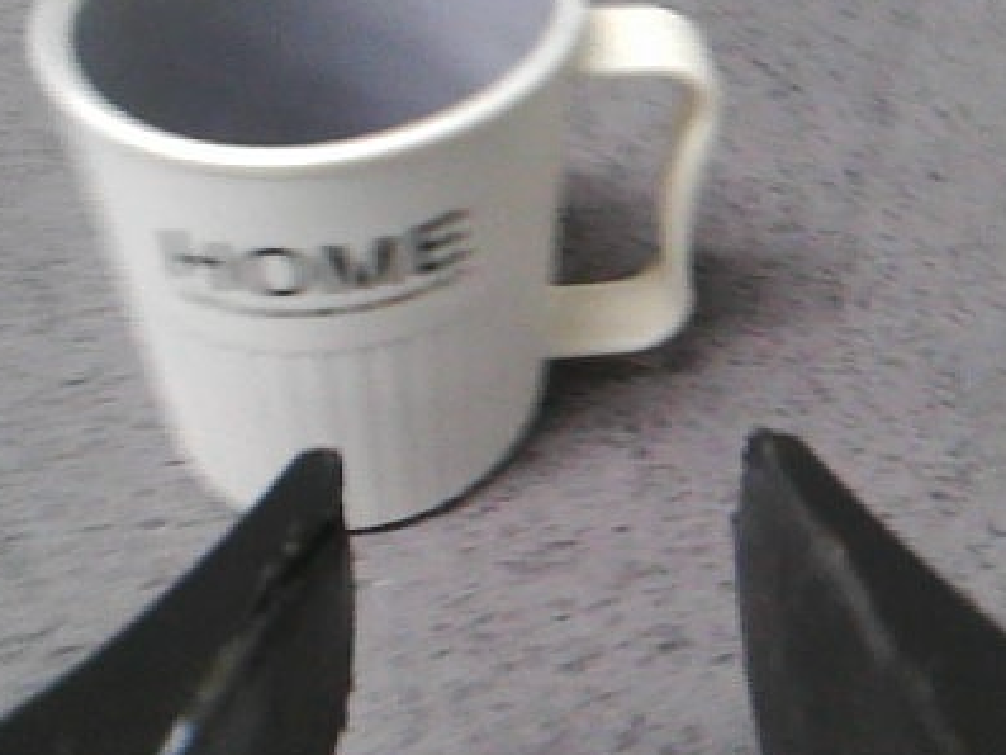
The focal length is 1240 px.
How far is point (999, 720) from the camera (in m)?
0.07
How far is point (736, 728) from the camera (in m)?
0.21
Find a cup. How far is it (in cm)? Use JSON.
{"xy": [305, 72], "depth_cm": 24.7}
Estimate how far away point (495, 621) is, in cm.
22.2
